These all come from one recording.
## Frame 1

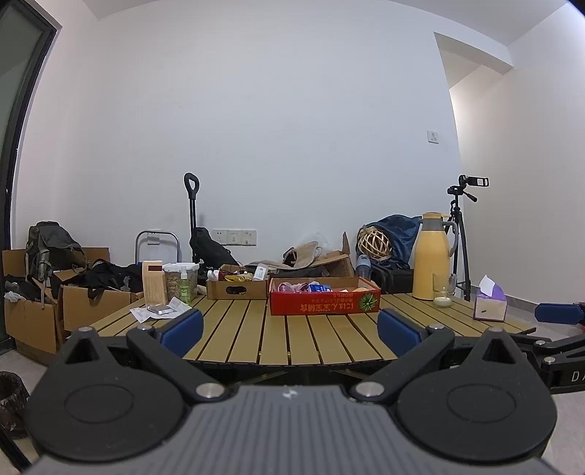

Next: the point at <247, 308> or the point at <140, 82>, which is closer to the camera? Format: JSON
{"estimate": "point at <247, 308>"}

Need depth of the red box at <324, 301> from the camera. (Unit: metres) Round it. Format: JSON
{"estimate_m": 0.7}

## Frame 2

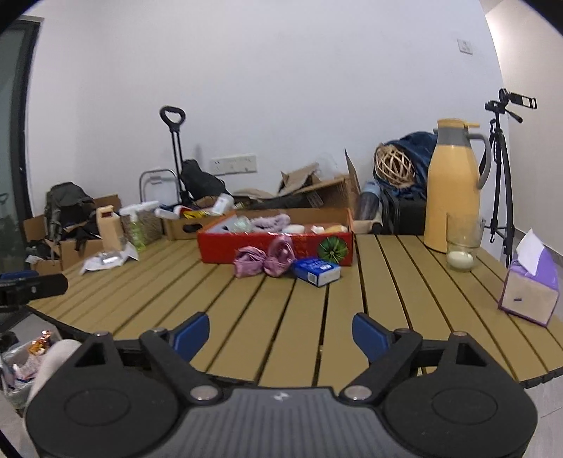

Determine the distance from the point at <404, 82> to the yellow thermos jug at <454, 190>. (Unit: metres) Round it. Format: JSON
{"estimate_m": 0.8}

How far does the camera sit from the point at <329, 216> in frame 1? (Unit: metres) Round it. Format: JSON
{"estimate_m": 1.5}

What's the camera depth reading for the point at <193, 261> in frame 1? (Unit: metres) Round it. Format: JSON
{"estimate_m": 1.2}

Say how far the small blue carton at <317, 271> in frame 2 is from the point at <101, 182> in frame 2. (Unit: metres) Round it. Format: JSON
{"estimate_m": 1.7}

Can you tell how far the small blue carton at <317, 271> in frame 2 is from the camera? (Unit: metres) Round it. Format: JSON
{"estimate_m": 0.4}

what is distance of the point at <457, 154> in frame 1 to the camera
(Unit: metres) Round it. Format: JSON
{"estimate_m": 1.6}

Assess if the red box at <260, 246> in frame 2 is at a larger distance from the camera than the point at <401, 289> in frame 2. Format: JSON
{"estimate": true}

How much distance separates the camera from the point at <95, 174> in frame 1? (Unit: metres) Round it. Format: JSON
{"estimate_m": 1.4}

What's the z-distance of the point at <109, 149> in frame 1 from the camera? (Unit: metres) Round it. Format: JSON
{"estimate_m": 1.4}

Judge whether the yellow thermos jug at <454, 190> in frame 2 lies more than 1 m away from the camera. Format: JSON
{"estimate": false}

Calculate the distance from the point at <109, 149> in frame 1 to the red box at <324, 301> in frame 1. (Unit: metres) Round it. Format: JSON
{"estimate_m": 1.7}

